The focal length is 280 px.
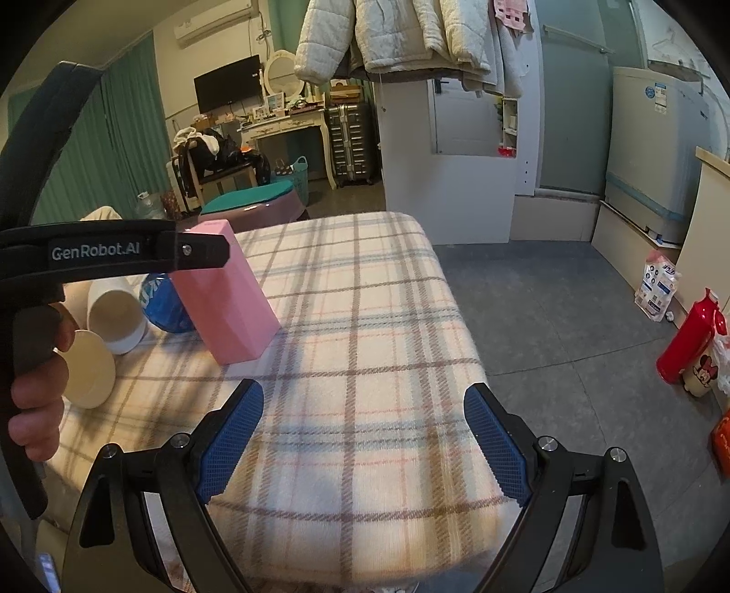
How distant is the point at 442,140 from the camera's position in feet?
3.529

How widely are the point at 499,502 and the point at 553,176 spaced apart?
1492 millimetres

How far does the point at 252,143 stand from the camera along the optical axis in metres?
1.989

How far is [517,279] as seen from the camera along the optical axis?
1.040 metres

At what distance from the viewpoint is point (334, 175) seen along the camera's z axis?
7.093 feet

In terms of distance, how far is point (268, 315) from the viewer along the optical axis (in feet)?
0.679

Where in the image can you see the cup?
(114, 318)

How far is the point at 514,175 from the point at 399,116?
1.880 ft

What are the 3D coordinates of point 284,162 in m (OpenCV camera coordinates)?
(-0.722, -1.288, 2.212)

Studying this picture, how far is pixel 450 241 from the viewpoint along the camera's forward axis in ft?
4.249

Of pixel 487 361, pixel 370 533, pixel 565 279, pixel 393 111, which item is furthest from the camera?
pixel 565 279

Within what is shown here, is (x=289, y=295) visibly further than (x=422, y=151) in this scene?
No

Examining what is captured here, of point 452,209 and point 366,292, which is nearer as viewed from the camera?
point 366,292

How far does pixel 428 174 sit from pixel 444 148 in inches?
6.00

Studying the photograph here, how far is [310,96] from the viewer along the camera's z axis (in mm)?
1903

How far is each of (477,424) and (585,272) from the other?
139.1cm

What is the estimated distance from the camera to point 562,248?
119.5cm

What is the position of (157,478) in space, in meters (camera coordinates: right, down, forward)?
(-0.056, 0.046, 0.049)
